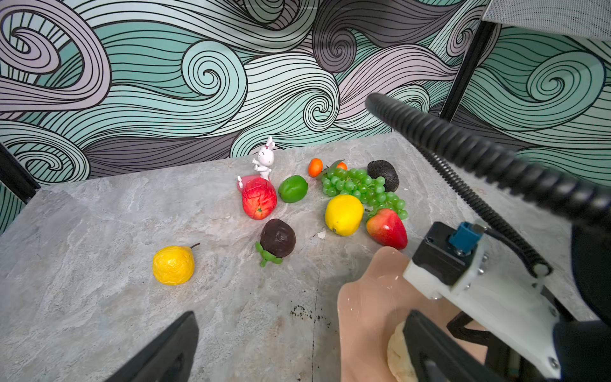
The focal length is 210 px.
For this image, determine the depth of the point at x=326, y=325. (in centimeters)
roughly 29.4 centimeters
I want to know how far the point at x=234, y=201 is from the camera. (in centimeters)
roughly 46.5 centimeters
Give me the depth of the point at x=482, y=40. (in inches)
roughly 24.6 inches
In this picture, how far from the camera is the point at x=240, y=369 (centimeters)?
roughly 25.7 centimeters
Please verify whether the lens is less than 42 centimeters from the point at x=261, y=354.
yep
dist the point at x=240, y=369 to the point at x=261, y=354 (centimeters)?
roughly 2.8 centimeters
